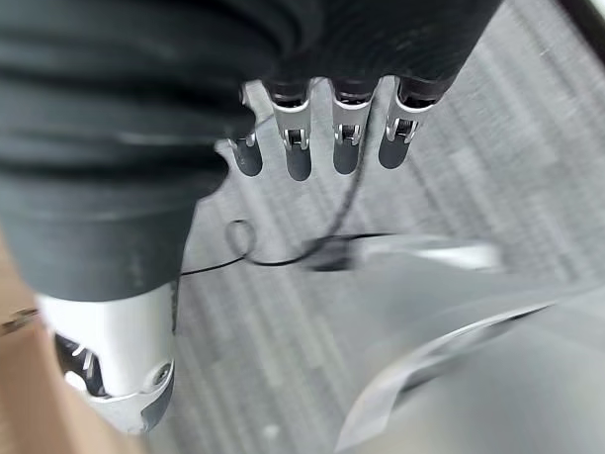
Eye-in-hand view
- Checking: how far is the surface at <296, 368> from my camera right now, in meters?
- Approx. 0.645 m.
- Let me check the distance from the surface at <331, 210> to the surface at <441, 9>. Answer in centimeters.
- Approx. 58.1 cm.
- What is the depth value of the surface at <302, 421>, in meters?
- Approx. 0.633 m.
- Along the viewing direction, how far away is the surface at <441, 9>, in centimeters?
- Approx. 6.6 cm.
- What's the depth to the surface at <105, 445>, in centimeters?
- Approx. 66.5 cm.
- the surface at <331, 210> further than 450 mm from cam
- Yes.
